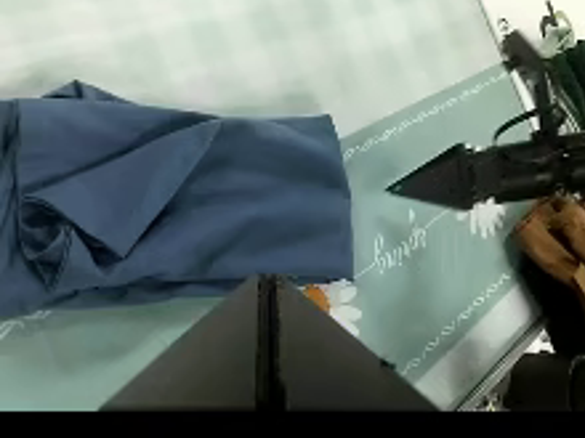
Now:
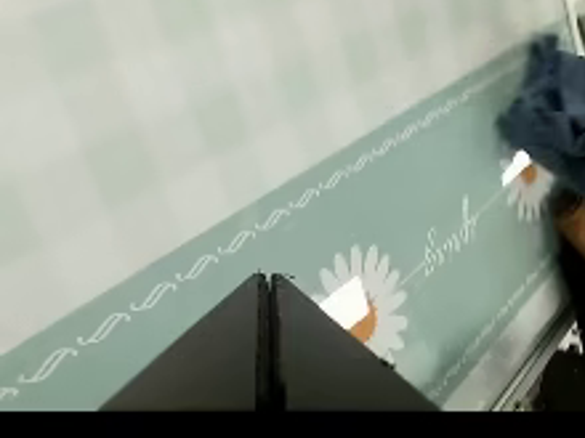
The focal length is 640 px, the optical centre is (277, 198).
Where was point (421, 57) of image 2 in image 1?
[355, 97]
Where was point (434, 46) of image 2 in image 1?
[368, 89]
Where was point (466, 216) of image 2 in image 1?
[414, 226]
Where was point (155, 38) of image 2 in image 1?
[119, 81]
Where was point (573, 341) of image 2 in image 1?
[543, 346]
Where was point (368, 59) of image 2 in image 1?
[304, 98]
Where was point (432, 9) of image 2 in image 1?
[362, 60]
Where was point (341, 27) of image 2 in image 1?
[278, 74]
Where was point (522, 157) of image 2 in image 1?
hidden
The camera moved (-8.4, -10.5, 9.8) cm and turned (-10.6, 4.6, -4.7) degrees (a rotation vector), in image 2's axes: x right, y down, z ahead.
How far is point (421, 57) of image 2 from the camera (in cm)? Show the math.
In image 1: (355, 97)
Lens distortion: small
Corrected for the turn = (355, 97) rotated by (10.6, -4.6, 4.7) degrees = (319, -23)
Disparity in x = 319 - 421 = -102 px
Pixels from centre = 319 - 277 = 42 px
Depth = (focal length * move right - pixels from centre * move ahead) / disparity = (640 * (-8.4) - 42 * 9.8) / (-102) = (-5376 - 411.6) / (-102) = -5787.6 / (-102) = 56.7 cm
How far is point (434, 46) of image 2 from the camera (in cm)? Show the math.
In image 1: (368, 89)
Lens distortion: small
Corrected for the turn = (368, 89) rotated by (10.6, -4.6, 4.7) degrees = (333, -30)
Disparity in x = 333 - 434 = -101 px
Pixels from centre = 333 - 277 = 56 px
Depth = (focal length * move right - pixels from centre * move ahead) / disparity = (640 * (-8.4) - 56 * 9.8) / (-101) = (-5376 - 548.8) / (-101) = -5924.8 / (-101) = 58.7 cm
